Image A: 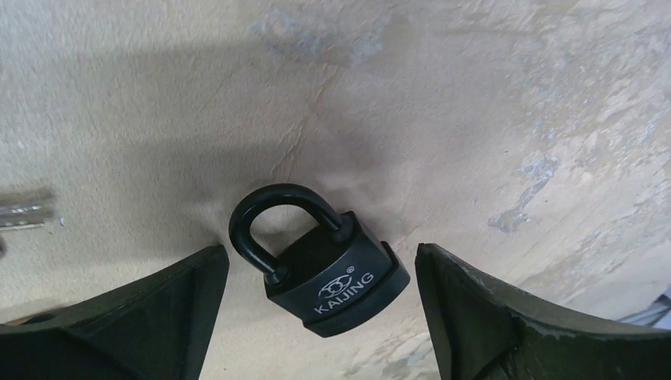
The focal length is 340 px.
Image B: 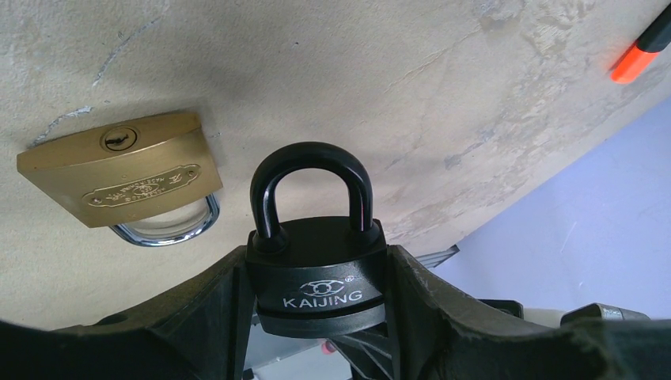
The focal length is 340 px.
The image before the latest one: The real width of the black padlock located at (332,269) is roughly 0.053 m.
